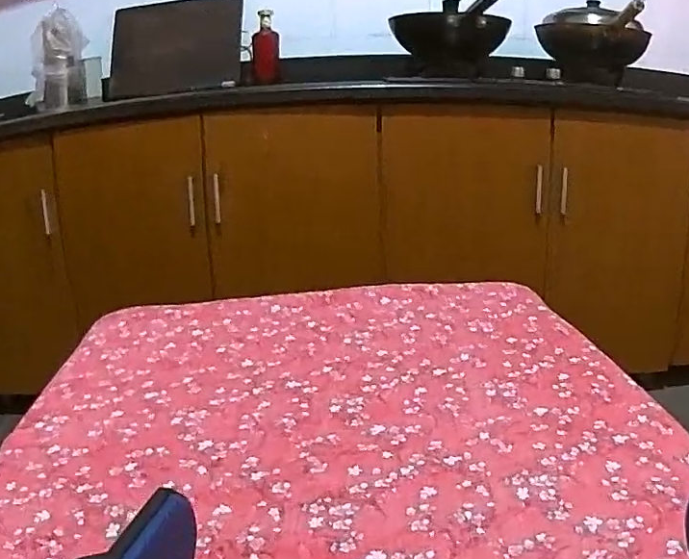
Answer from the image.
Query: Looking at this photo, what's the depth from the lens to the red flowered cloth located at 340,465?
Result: Roughly 395 millimeters.
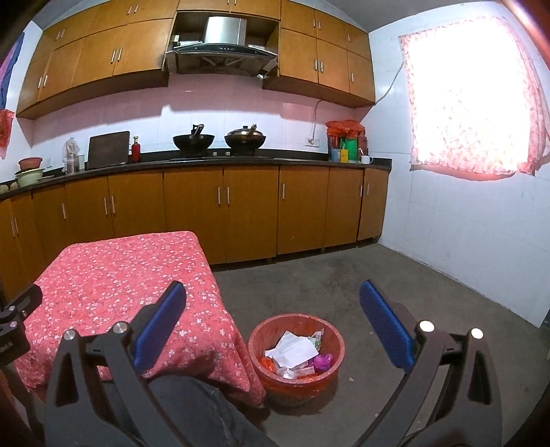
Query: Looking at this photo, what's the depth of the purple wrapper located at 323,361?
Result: Roughly 519 millimeters.
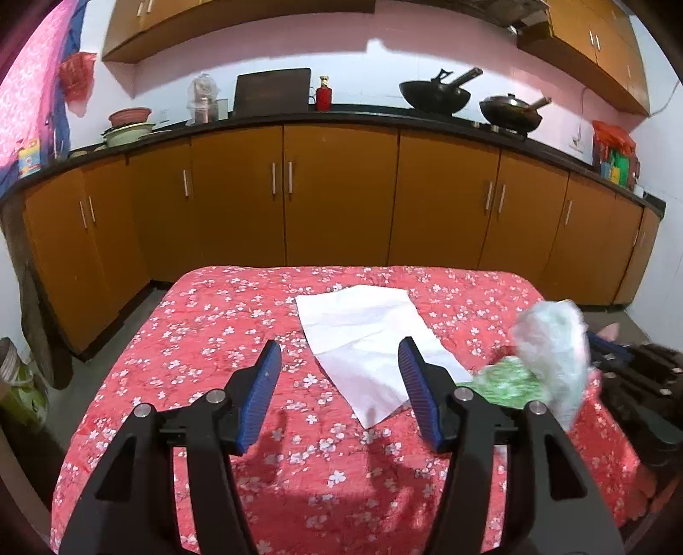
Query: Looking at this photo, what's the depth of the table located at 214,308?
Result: Roughly 277 millimeters.
